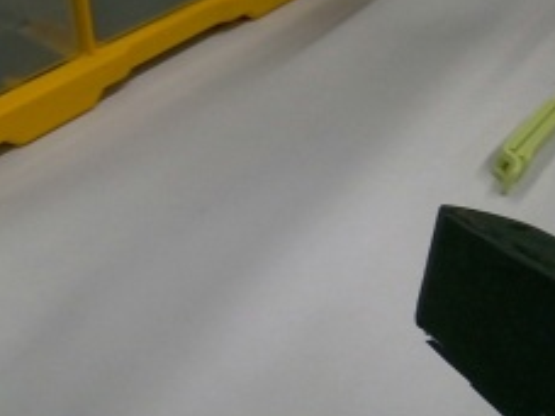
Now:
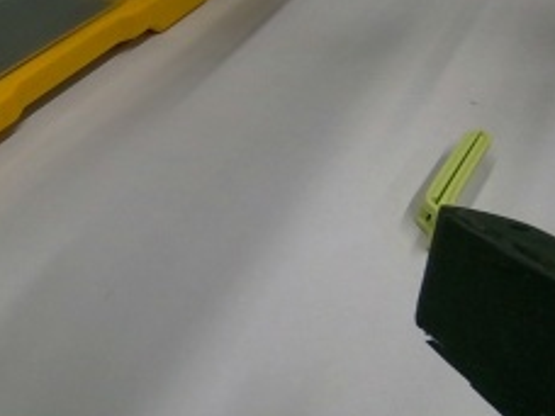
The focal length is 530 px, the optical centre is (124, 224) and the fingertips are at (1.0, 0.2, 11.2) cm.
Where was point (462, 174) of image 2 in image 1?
[541, 131]
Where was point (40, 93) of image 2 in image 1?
[147, 57]
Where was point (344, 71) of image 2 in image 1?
[427, 56]
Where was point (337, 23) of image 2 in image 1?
[422, 17]
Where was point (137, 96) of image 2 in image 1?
[231, 67]
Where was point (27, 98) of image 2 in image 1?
[137, 59]
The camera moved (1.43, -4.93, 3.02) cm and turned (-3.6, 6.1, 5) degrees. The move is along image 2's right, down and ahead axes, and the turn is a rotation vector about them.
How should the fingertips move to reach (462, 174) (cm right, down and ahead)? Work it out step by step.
Same point in image 1: (541, 131)
Lens distortion: small
With the camera's turn undone = (541, 131) rotated by (3.6, -6.1, -5) degrees = (451, 73)
Shift in y = 73 - 174 = -101 px
Pixels from centre = 73 - 224 = -151 px
Depth = (focal length * move down - pixels from centre * move ahead) / shift = (530 * (-4.93) - (-151) * 3.02) / (-101) = (-2612.9 - (-456.02)) / (-101) = -2156.88 / (-101) = 21.4 cm
Right of the camera = (x - centre x) * depth / focal length = (462 - 124) * 21.4 / 530 = 13.6 cm
Down from the camera = (y - centre y) * depth / focal length = (174 - 224) * 21.4 / 530 = -2.0 cm
From the fingertips = (right, down, depth) - fingertips = (13.6, -2.0, 21.4) - (1.0, 0.2, 11.2) = (12.6, -2.2, 10.2) cm
Would closing now pinch that exact spot? no
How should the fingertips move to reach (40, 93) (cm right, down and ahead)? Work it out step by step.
Same point in image 1: (147, 57)
Lens distortion: small
With the camera's turn undone = (147, 57) rotated by (3.6, -6.1, -5) degrees = (74, 20)
Shift in y = 20 - 93 = -73 px
Pixels from centre = 20 - 224 = -204 px
Depth = (focal length * move down - pixels from centre * move ahead) / shift = (530 * (-4.93) - (-204) * 3.02) / (-73) = (-2612.9 - (-616.08)) / (-73) = -1996.82 / (-73) = 27.4 cm
Right of the camera = (x - centre x) * depth / focal length = (40 - 124) * 27.4 / 530 = -4.3 cm
Down from the camera = (y - centre y) * depth / focal length = (93 - 224) * 27.4 / 530 = -6.8 cm
From the fingertips = (right, down, depth) - fingertips = (-4.3, -6.8, 27.4) - (1.0, 0.2, 11.2) = (-5.3, -7.0, 16.2) cm
Would closing now pinch that exact spot? no
